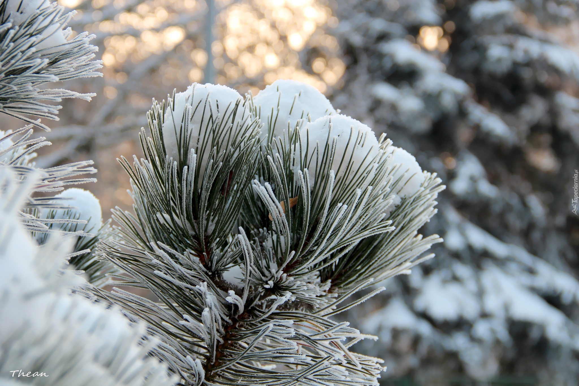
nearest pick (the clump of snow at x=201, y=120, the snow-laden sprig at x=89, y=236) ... the clump of snow
